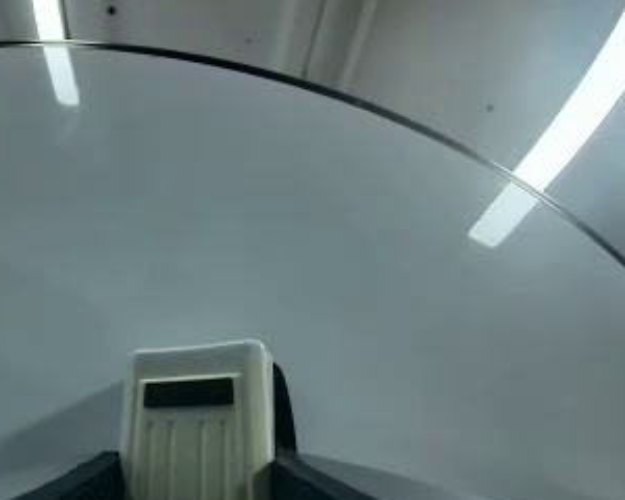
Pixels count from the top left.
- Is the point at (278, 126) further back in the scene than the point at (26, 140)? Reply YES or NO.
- YES
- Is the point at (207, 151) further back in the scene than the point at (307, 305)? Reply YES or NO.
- YES
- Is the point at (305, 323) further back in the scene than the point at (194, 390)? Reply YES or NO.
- YES
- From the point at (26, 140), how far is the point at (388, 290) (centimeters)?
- Approximately 30.9 centimetres
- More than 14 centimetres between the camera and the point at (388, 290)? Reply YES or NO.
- YES
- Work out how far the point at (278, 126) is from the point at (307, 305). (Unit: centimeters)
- Approximately 18.8 centimetres
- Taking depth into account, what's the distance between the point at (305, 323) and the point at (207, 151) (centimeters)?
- Approximately 15.9 centimetres
